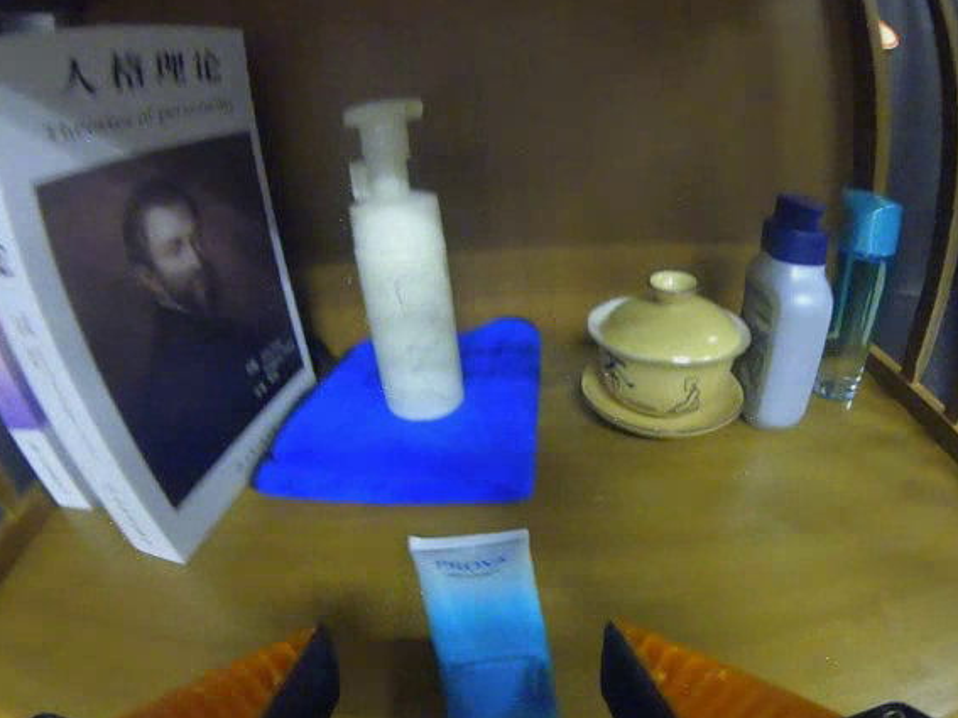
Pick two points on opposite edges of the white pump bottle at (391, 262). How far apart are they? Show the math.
Real span ~ 4.1 cm
Edges: (357, 268), (446, 253)
Span in the image = sqrt((446 - 357)**2 + (268 - 253)**2) = 90 px
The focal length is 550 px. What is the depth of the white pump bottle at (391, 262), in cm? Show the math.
Distance = focal length * real span / span in the image = 550 * 4.1 / 90 = 25.1 cm
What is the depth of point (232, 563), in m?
0.226
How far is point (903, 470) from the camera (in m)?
0.222
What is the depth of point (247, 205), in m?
0.256
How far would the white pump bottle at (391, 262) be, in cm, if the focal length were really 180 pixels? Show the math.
Distance = focal length * real span / span in the image = 180 * 4.1 / 90 = 8.2 cm
